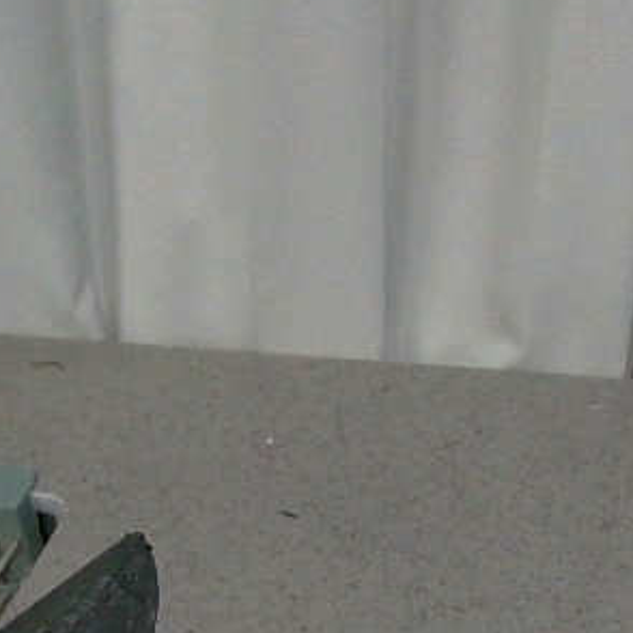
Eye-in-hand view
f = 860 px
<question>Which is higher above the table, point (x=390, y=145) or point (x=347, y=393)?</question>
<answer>Point (x=390, y=145)</answer>
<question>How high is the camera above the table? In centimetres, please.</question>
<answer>Approx. 34.3 centimetres</answer>
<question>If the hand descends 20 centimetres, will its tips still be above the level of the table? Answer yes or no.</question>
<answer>Yes</answer>
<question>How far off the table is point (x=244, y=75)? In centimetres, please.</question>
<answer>Approx. 20.9 centimetres</answer>
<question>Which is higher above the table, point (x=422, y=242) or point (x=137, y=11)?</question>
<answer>Point (x=137, y=11)</answer>
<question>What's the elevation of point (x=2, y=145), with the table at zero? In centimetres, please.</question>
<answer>Approx. 15.0 centimetres</answer>
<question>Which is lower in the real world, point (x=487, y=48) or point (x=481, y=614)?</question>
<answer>Point (x=481, y=614)</answer>
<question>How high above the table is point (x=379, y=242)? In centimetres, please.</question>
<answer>Approx. 10.1 centimetres</answer>
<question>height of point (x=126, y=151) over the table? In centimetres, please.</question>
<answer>Approx. 15.3 centimetres</answer>
